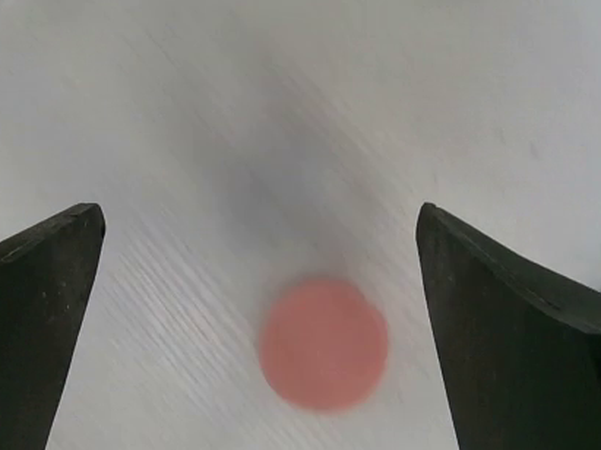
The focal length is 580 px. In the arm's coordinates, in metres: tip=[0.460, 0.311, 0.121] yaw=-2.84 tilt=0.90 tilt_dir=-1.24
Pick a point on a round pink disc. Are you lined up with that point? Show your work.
Round pink disc: at (322, 342)
Where the gripper would land if it went straight down: (275, 196)
Error right in the picture ≈ 0.020 m
Error up in the picture ≈ -0.059 m
Picture right, in the arm's axes = (cos(yaw), sin(yaw)) = (cos(-2.84), sin(-2.84)) = (-0.955, -0.297)
Picture up, in the arm's axes = (-sin(yaw), cos(yaw)) = (0.297, -0.955)
Move = error right · picture right + error up · picture up = 0.020 · (-0.955, -0.297) + (-0.059) · (0.297, -0.955) = (-0.037, 0.050) m
New position = tip + move = (0.460, 0.311) + (-0.037, 0.050) = (0.423, 0.361) m
Distance to move = √((-0.037)² + 0.050²) = 0.062 m
Lined up (within 0.02 m)? 0.062 ≥ 0.02, so no
